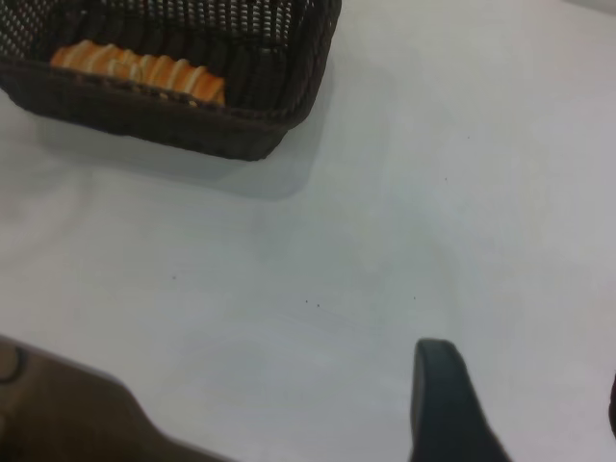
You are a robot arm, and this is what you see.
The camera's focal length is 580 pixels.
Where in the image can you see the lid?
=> This photo doesn't show any lid.
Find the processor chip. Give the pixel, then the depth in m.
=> I can't find the processor chip in this picture.
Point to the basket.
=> 240,125
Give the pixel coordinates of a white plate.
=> The camera can't see the white plate from here.
